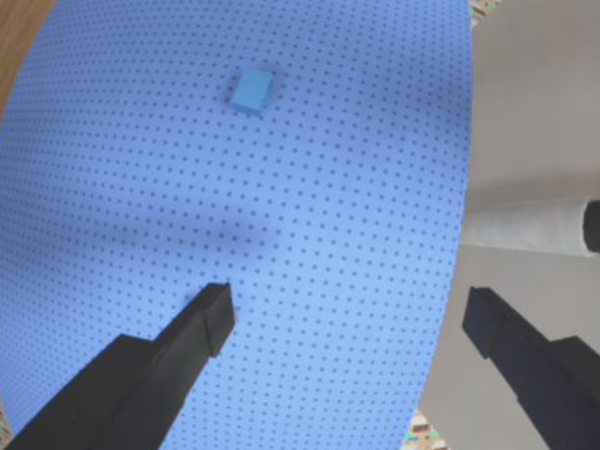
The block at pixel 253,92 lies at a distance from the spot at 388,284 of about 21 centimetres.
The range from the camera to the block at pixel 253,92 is 23 centimetres.
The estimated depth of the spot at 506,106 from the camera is 53 centimetres.
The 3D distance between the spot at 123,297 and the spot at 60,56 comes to 32 centimetres.
